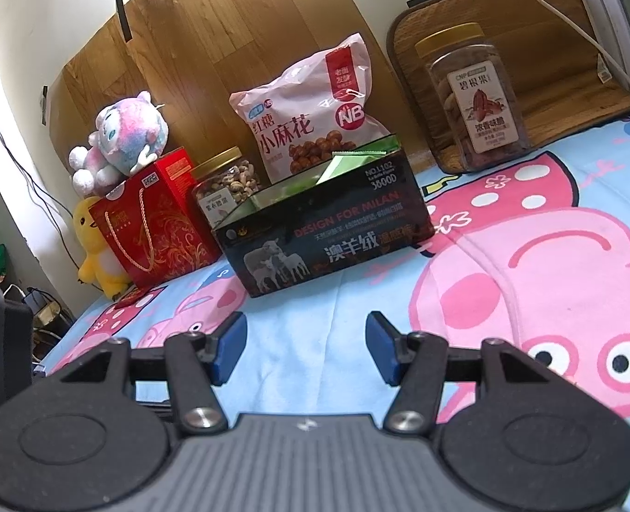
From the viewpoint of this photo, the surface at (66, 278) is 758 millimetres away.
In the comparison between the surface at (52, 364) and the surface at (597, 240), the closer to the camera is the surface at (597, 240).
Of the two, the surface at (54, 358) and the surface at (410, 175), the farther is the surface at (54, 358).
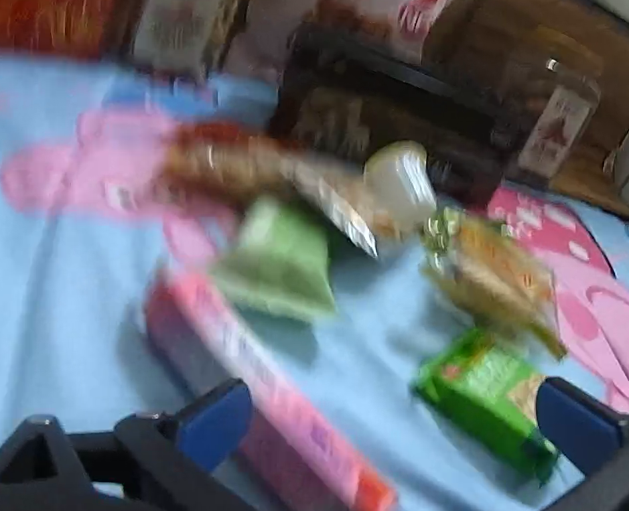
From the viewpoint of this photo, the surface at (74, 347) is 173 millimetres away.
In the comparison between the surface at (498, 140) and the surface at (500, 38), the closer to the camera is the surface at (498, 140).
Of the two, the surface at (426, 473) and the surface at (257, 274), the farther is the surface at (257, 274).
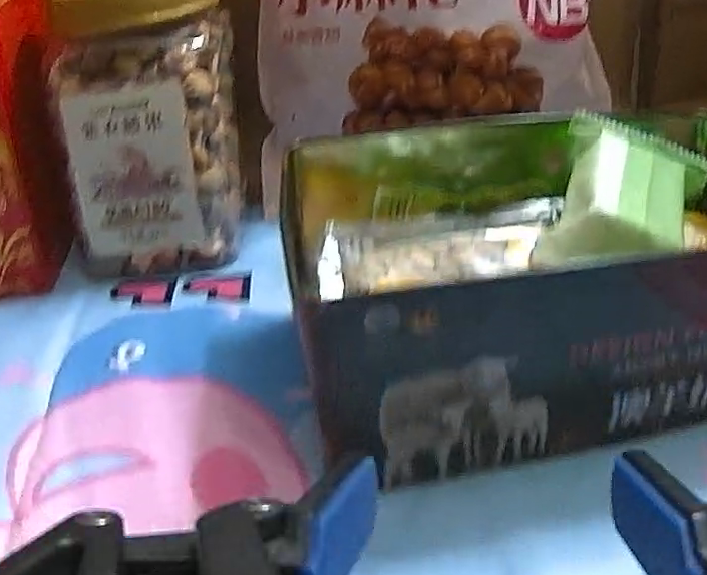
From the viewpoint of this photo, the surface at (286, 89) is 412 millimetres away.
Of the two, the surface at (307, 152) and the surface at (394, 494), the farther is the surface at (307, 152).
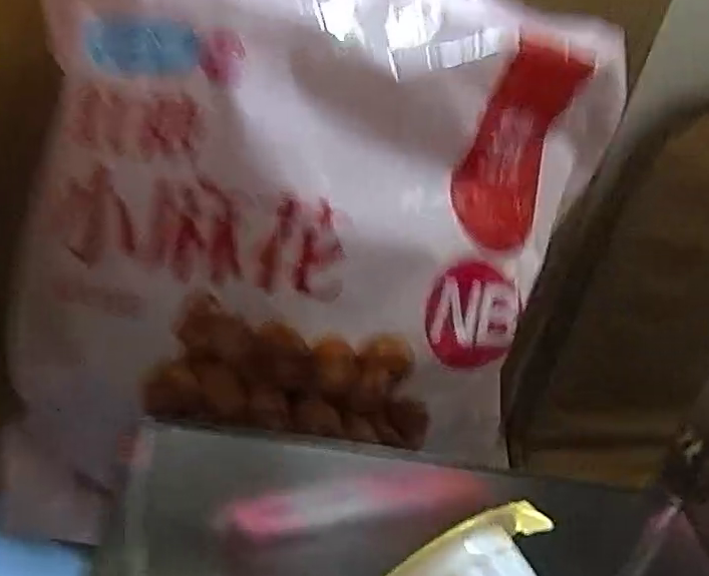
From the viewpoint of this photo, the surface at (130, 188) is 233 millimetres away.
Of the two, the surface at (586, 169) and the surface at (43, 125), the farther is the surface at (586, 169).
